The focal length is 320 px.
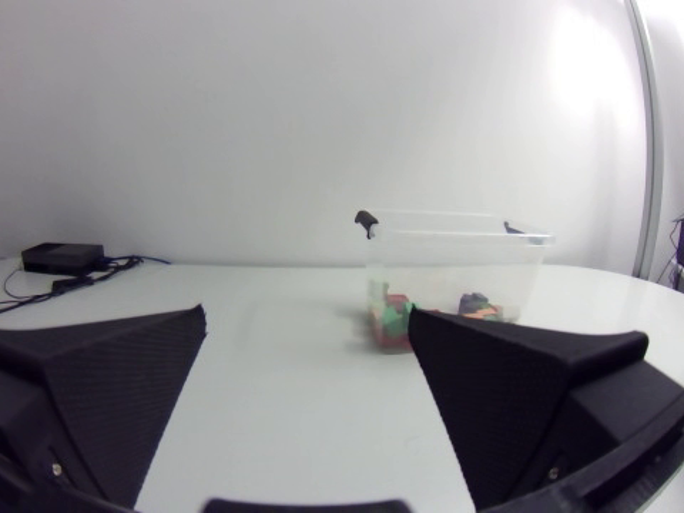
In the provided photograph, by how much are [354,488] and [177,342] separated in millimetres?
233

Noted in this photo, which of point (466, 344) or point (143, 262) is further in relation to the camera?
point (143, 262)

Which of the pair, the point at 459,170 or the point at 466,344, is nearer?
the point at 466,344

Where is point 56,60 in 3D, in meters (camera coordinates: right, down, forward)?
(-0.837, -0.575, 0.535)

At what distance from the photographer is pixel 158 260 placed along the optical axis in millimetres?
760

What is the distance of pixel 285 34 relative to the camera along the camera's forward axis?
2.118ft

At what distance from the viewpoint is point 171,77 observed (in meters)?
0.633

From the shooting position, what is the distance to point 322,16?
0.642 m

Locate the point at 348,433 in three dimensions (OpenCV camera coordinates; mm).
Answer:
(11, 178, 289)

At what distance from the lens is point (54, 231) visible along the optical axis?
0.687 m

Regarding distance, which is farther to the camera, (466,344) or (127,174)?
(127,174)

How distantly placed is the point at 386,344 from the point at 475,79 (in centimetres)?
73.9

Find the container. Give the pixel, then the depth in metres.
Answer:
(451, 271), 0.402 metres

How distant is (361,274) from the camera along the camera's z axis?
2.519 ft

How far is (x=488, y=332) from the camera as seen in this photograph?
0.220 feet

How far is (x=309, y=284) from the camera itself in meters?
0.689

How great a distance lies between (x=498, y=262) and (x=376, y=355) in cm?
20.8

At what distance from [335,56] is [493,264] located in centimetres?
60.7
